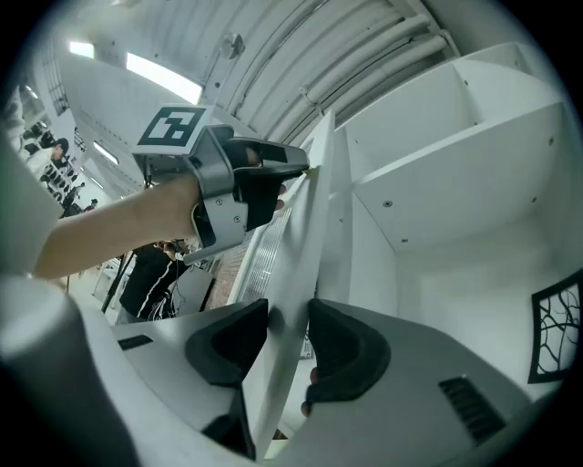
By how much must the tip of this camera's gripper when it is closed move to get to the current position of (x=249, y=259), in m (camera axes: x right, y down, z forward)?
(-0.085, 0.012, 0.191)

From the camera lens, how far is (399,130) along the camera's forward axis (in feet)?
0.970

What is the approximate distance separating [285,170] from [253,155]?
0.038m

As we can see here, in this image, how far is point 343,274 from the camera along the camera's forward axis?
5.27 inches

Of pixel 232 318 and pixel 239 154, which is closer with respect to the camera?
pixel 232 318

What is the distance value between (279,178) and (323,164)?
0.053 metres

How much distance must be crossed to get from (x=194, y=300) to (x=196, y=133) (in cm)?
236.9

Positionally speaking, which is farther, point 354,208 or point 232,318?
point 354,208

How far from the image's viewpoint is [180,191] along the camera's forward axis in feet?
0.328

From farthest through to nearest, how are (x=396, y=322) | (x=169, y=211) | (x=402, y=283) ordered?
(x=402, y=283), (x=169, y=211), (x=396, y=322)

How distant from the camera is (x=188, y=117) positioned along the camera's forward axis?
0.086m

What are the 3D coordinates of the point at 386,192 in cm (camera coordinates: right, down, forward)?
(14.0, -5.4, 17.3)

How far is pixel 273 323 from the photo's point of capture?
9.7cm

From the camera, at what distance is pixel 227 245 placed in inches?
4.62

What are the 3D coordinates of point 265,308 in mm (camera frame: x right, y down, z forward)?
(-18, 58, 94)

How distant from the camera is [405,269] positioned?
258 millimetres

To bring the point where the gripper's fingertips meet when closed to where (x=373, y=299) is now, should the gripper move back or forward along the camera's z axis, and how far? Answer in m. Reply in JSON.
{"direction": "forward", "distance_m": 0.049}

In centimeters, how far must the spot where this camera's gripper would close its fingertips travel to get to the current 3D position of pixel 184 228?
10.9

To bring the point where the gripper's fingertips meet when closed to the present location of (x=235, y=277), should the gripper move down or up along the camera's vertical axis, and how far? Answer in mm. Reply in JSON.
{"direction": "down", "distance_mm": 435}

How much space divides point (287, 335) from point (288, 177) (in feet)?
0.519

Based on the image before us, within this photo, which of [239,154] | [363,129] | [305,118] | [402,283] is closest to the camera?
[239,154]

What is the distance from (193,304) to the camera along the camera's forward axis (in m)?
1.655

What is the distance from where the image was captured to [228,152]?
0.119 m

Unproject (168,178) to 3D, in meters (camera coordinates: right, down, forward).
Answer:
(-0.106, -0.045, 0.092)

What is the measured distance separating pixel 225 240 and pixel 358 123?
470 mm

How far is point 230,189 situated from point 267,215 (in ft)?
0.236

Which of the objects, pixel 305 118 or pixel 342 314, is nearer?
pixel 342 314
